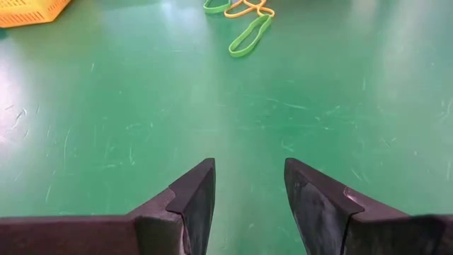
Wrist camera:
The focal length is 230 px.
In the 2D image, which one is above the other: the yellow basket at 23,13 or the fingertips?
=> The yellow basket at 23,13 appears above the fingertips in the 2D image.
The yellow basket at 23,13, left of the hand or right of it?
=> Should be left.
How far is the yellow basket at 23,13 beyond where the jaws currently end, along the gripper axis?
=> Close to 0.283 meters.
